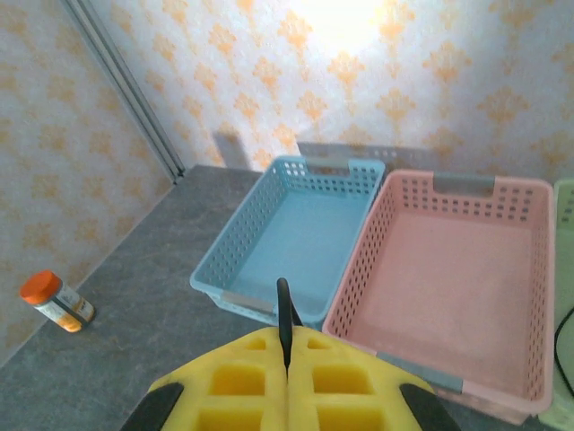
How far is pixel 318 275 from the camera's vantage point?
0.538 meters

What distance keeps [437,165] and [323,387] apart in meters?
0.563

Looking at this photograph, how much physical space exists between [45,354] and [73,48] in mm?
557

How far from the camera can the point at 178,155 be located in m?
0.891

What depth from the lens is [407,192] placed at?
550 mm

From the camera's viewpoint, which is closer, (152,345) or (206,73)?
(152,345)

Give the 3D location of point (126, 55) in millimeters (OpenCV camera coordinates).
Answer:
(-341, -326, 720)

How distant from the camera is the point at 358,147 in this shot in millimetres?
620

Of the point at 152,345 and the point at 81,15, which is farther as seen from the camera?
the point at 81,15

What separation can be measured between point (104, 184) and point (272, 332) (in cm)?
79.6

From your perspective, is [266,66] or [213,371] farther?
[266,66]

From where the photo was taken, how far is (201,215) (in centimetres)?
72.7

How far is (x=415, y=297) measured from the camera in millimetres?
469

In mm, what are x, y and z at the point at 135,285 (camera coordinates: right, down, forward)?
(-280, 131, 631)

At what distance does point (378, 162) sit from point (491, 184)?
0.543 ft

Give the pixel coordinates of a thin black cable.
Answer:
(283, 311)

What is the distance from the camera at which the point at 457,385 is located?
0.311 m

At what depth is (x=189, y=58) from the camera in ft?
2.134
